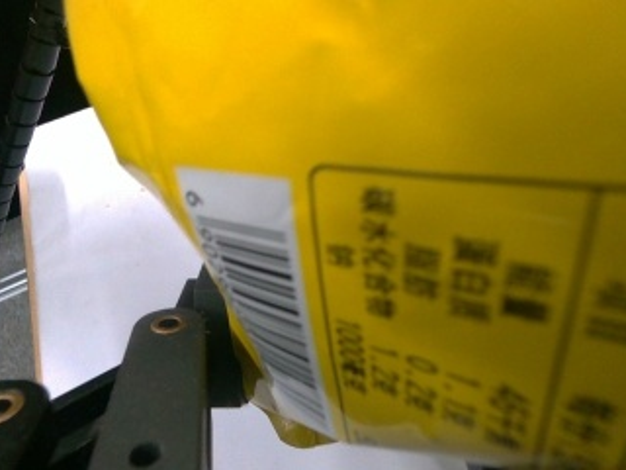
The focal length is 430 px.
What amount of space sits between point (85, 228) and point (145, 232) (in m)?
0.042

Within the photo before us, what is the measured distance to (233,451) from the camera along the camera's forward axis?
0.156 m

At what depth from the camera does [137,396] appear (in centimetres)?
6.1

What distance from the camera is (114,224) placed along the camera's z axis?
244 mm

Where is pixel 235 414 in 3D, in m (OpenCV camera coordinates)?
(-0.030, 0.070, 0.165)

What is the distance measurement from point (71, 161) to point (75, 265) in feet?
0.339

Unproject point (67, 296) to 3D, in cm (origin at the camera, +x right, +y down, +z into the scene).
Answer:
(-12.8, 3.2, 21.3)

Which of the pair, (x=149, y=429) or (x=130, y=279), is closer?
(x=149, y=429)

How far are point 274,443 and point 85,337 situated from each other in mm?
106

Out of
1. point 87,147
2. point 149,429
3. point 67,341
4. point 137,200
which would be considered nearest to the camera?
point 149,429

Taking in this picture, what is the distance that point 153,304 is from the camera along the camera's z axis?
0.203m

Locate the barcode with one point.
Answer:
[259, 294]

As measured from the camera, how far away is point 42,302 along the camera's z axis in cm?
21.1

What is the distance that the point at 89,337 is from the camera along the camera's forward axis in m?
0.195

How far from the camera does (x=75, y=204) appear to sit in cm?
26.0

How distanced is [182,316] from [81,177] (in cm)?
24.4

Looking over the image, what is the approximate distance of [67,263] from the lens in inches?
8.97
